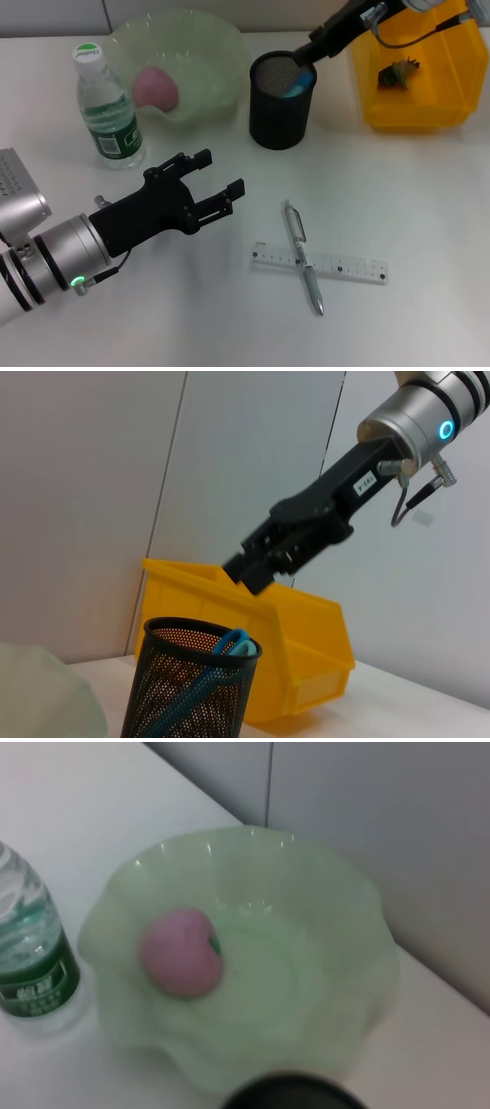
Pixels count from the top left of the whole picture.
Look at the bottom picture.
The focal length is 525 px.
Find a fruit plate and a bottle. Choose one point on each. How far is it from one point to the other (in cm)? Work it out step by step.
Fruit plate: at (316, 986), depth ≈ 40.0 cm
Bottle: at (7, 942), depth ≈ 30.4 cm
Difference in the image plane ≈ 19.8 cm
Depth difference = 40.0 - 30.4 = 9.6 cm
Distance = √(difference in the image plane² + depth difference²) = √(19.8² + 9.6²) = 22.0 cm
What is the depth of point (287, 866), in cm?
42.8
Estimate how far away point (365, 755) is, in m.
0.37
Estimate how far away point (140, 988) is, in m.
0.39
